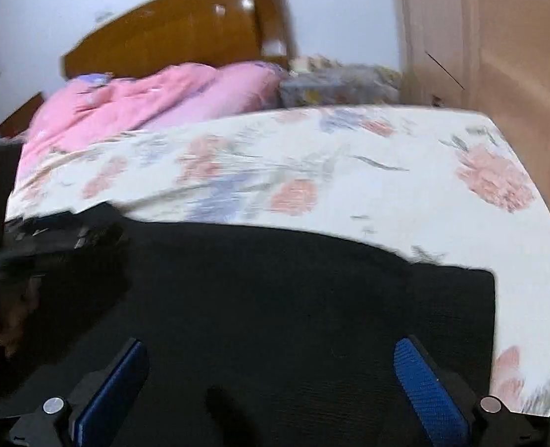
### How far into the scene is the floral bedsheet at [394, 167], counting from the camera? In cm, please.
30.2 cm.

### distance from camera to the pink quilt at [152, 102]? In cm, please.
112.3 cm.

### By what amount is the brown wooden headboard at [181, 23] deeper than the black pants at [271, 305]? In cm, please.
128.4 cm.

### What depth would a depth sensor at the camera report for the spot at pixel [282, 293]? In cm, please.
18.9 cm.

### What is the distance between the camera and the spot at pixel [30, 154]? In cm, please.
106.1 cm.

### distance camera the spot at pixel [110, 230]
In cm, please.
25.2 cm.

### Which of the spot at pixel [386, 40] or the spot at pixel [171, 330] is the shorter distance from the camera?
The spot at pixel [171, 330].

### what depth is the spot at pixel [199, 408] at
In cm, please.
14.6 cm.

